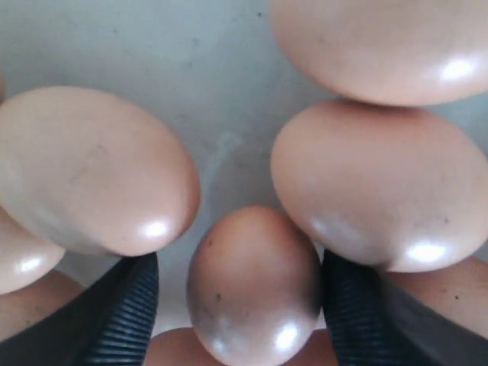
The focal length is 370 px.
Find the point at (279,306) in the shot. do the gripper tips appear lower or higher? higher
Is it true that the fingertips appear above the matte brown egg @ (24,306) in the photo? yes
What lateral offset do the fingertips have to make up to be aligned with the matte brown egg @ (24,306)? left by 73 millimeters
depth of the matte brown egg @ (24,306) 128 millimeters
